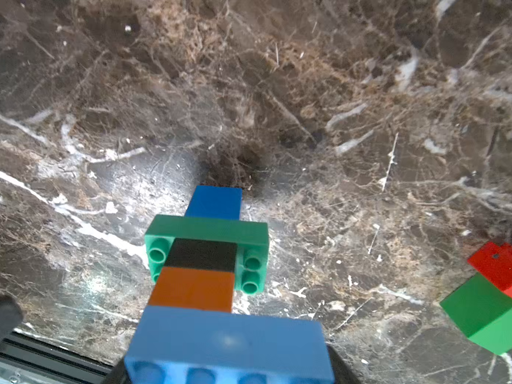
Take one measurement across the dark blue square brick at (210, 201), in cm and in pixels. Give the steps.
Real size ≈ 3.2 cm
Endpoints: (190, 200), (241, 204)
Apparent size = √((241 - 190)² + (204 - 200)²) = 51 px
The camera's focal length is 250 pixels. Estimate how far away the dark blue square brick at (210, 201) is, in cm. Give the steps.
Distance = focal length · real size / apparent size = 250 · 3.2 / 51 = 15.7 cm
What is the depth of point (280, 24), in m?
0.131
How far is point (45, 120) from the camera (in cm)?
16.4
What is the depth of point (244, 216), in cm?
18.4
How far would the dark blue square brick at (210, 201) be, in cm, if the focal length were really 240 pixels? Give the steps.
Distance = focal length · real size / apparent size = 240 · 3.2 / 51 = 15.1 cm
